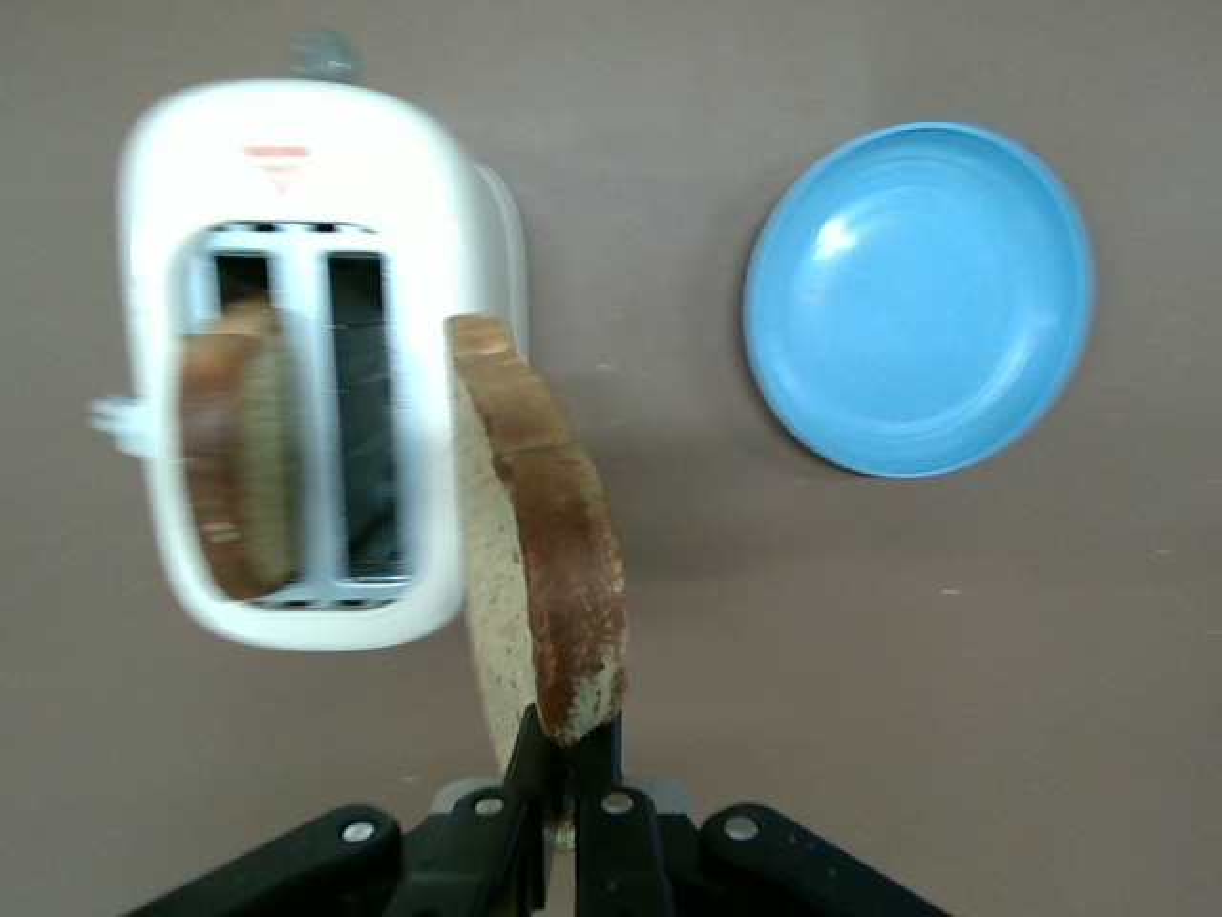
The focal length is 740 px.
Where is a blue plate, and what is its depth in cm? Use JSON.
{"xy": [923, 277], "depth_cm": 43.1}
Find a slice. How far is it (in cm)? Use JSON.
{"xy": [545, 572], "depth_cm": 12.8}
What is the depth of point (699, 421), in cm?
45.1
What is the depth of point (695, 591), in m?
0.475
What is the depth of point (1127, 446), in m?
0.469
